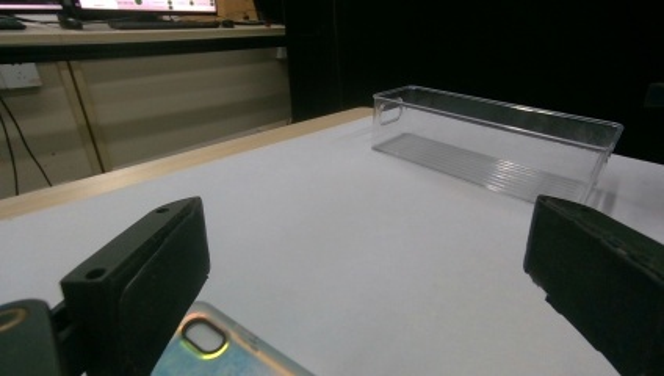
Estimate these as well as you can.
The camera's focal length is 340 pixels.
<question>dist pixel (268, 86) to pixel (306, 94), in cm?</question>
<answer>43.8 cm</answer>
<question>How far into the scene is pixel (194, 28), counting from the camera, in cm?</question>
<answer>143.1 cm</answer>
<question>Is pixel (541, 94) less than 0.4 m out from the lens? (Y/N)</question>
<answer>N</answer>
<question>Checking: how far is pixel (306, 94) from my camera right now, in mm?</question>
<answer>1435 mm</answer>
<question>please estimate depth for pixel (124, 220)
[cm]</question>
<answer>29.9 cm</answer>
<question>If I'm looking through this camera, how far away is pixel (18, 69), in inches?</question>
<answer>40.4 in</answer>
